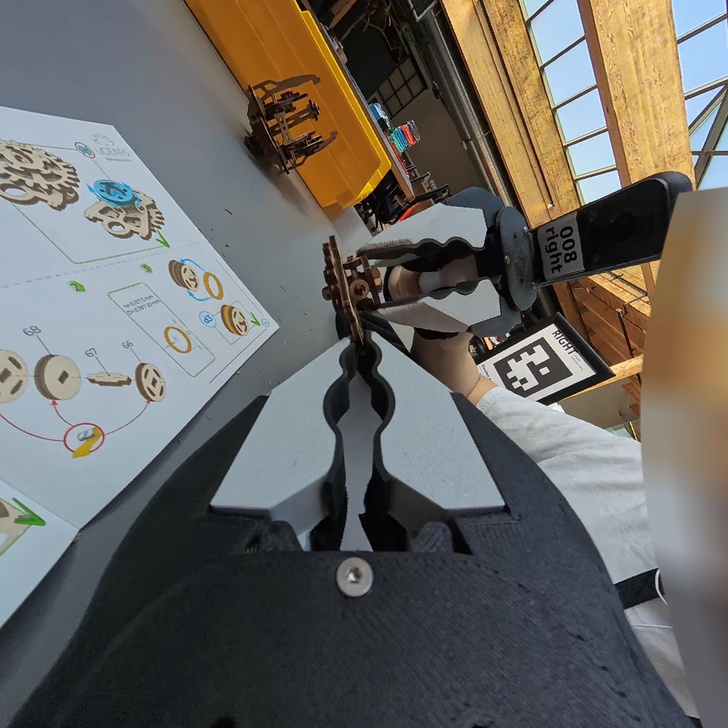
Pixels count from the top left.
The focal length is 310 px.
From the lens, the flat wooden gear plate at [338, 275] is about 13.5 cm away.
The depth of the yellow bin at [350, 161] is 39.5 cm.
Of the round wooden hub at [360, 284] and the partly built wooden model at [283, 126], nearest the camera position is the round wooden hub.
